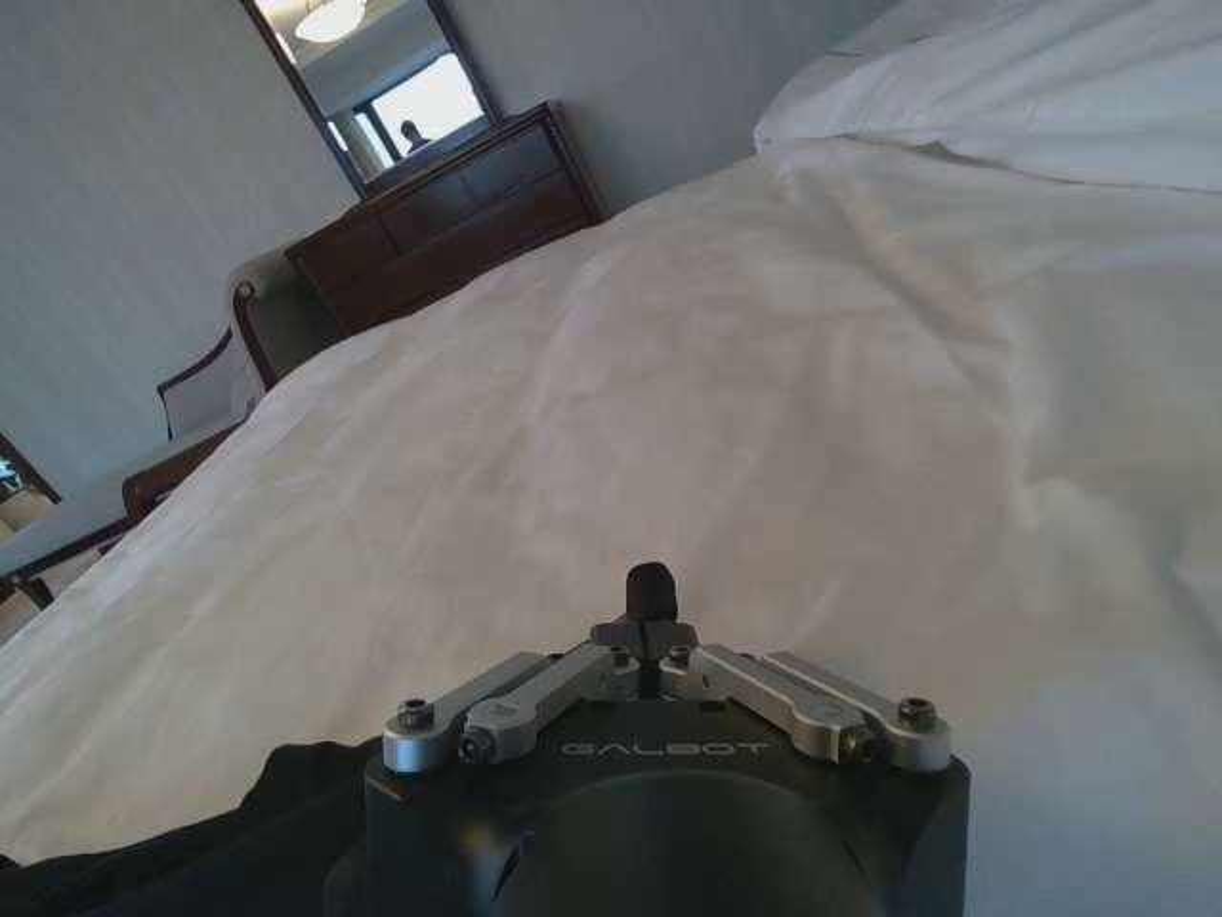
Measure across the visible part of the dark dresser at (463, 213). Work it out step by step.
Physical span ≈ 113.7 cm
Opposite edges: (314, 287), (575, 159)
Span in the image = √((575 − 314)² + (287 − 159)²) = 291 px
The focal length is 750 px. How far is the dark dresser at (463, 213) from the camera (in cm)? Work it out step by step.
Depth = focal length × physical span / span in the image = 750 × 113.7 / 291 = 293.0 cm
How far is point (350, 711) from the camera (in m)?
0.354
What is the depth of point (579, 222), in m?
2.803
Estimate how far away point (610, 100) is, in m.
3.048
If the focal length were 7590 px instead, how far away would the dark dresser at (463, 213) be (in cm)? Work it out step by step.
Depth = focal length × physical span / span in the image = 7590 × 113.7 / 291 = 2965.6 cm
